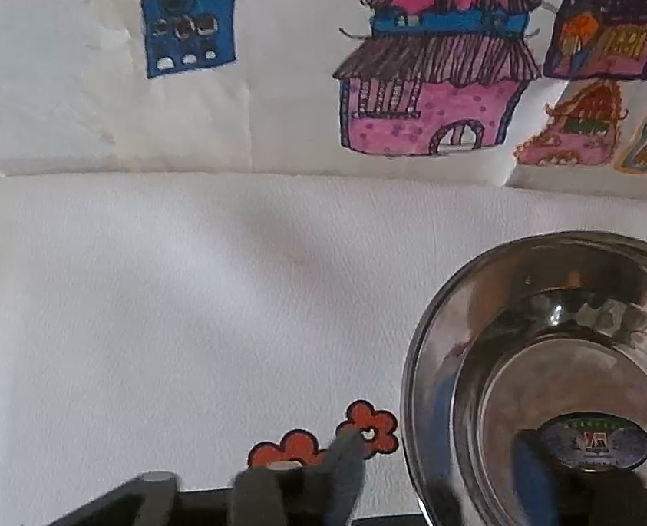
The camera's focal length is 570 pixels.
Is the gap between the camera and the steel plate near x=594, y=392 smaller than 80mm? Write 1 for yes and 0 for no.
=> 0
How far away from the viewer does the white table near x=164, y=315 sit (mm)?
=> 217
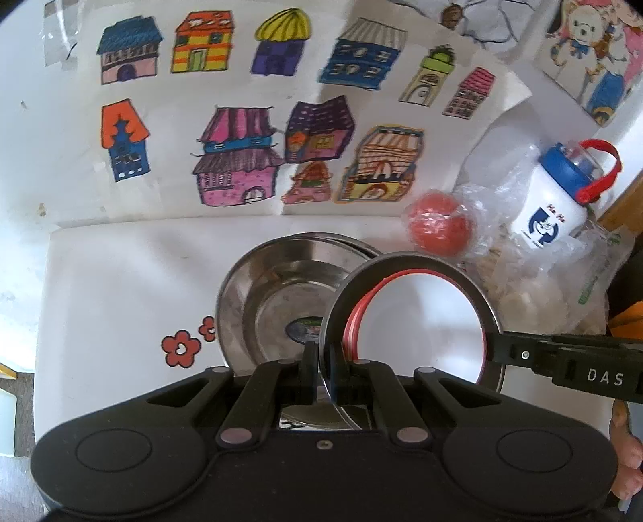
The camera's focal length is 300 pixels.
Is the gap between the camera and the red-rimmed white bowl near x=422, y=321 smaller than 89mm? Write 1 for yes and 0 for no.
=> 0
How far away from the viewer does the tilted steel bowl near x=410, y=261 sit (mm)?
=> 173
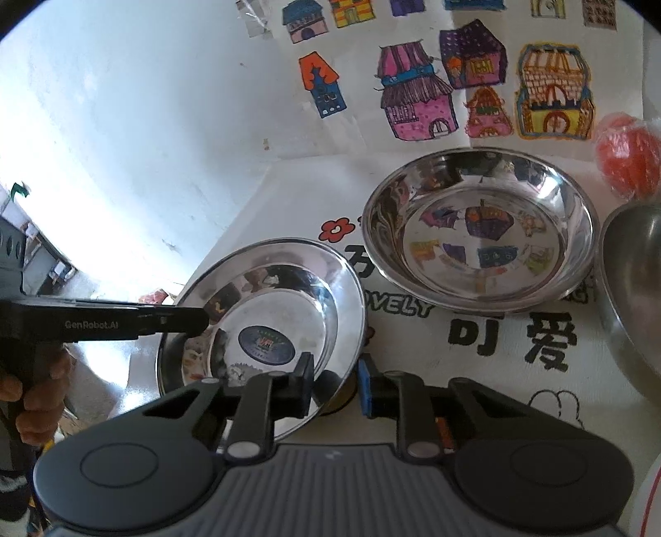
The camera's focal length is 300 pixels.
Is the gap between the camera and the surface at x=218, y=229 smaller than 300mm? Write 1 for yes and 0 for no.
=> 0
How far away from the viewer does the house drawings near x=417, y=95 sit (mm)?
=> 250
